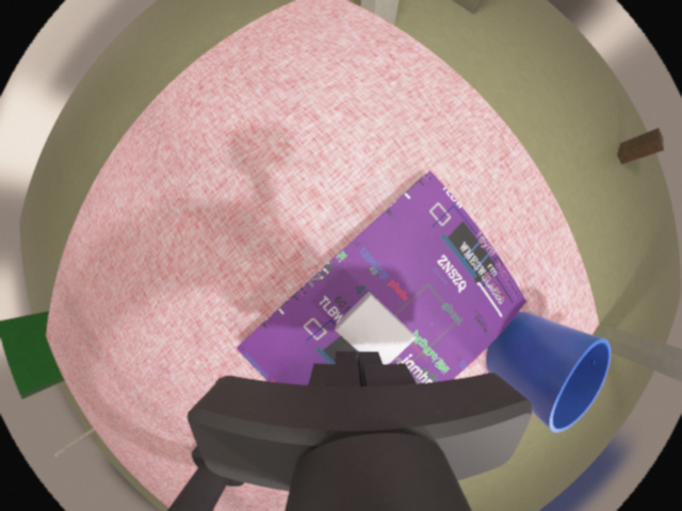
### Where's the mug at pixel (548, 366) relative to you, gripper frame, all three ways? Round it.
right by 15cm, then down by 2cm, then back by 2cm

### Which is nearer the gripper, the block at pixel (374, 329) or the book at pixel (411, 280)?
the block

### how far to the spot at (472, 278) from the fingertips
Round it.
12cm

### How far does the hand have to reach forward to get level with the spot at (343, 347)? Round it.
5cm

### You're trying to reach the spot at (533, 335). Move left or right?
right

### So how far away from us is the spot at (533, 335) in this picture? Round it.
15cm

